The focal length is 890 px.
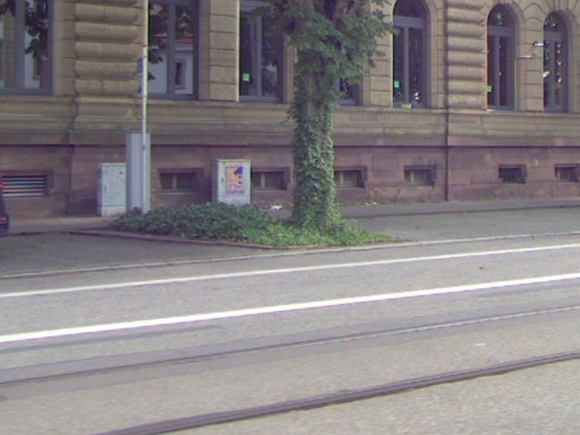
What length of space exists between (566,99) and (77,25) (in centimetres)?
1514

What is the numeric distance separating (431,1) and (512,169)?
5.37 metres

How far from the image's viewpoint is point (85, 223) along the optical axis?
16612 millimetres

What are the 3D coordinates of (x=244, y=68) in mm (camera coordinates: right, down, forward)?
(-1229, -3852, 23697)

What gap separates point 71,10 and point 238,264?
899cm

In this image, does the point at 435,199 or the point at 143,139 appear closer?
the point at 143,139

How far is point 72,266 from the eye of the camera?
39.2 ft

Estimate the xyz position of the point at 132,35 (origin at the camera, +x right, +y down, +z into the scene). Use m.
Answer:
(-3.41, -3.82, 19.21)

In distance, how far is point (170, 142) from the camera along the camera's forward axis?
1971cm

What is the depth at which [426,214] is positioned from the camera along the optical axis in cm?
1918

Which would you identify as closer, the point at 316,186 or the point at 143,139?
the point at 316,186

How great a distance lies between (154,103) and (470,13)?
9542 mm

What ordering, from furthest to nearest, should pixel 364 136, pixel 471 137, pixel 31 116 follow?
pixel 471 137 → pixel 364 136 → pixel 31 116

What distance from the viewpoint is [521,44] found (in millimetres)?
25064

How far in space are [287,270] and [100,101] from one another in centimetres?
916

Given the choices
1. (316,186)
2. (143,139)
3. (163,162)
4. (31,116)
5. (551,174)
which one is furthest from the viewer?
(551,174)

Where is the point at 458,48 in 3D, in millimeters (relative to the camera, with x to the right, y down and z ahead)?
(4620, -4448, 23710)

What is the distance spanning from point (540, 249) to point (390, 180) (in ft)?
32.1

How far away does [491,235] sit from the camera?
1512 centimetres

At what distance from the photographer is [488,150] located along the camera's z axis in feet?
79.8

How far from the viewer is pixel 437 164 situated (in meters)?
23.4

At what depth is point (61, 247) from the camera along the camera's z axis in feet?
45.5
